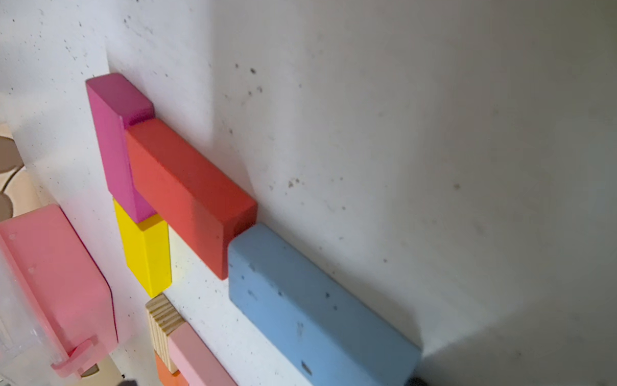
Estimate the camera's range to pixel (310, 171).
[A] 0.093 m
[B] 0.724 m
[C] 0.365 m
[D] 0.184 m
[A]
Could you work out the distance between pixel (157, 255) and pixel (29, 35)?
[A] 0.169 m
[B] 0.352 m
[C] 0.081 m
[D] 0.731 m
[A]
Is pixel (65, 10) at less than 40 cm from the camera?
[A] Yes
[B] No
[A]
